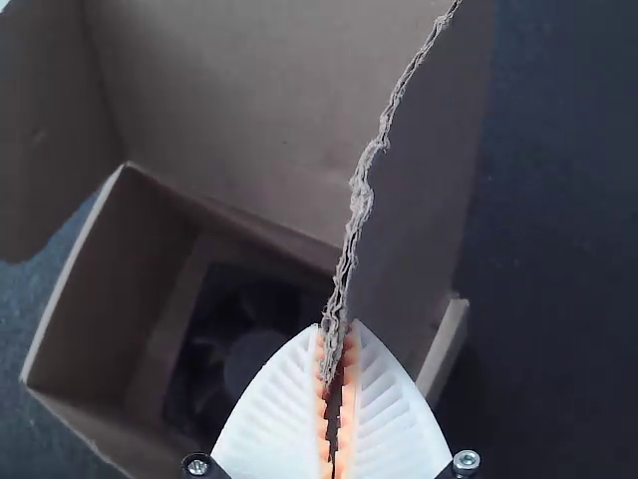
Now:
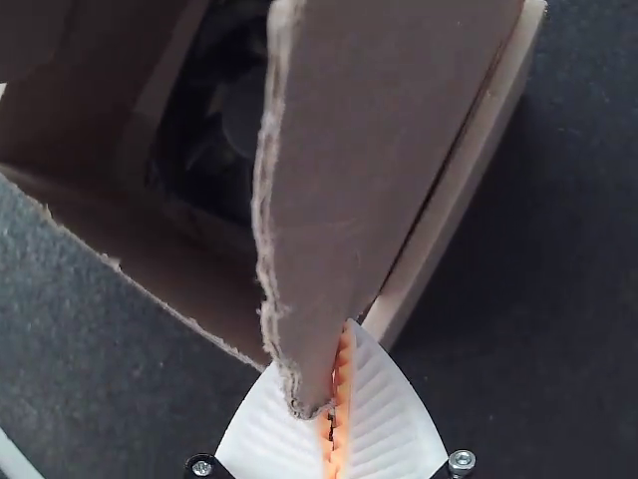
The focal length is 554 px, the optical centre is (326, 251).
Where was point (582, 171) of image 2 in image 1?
[515, 414]
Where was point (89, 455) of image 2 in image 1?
out of view
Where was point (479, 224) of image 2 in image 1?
hidden
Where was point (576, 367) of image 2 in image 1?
out of view
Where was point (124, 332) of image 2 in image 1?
out of view
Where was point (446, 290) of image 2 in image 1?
out of view
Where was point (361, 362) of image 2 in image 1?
moved
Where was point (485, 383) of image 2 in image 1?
out of view
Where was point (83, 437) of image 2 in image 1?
out of view
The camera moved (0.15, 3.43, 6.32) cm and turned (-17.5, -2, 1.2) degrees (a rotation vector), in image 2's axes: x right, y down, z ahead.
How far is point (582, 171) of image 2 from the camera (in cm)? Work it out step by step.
In image 1: (515, 414)
Lens distortion: too large to triangulate
Depth by eye ≈ 20.2 cm
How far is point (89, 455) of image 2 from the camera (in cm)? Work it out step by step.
In image 1: out of view, so can't triangulate
Depth by eye ≈ 25.9 cm
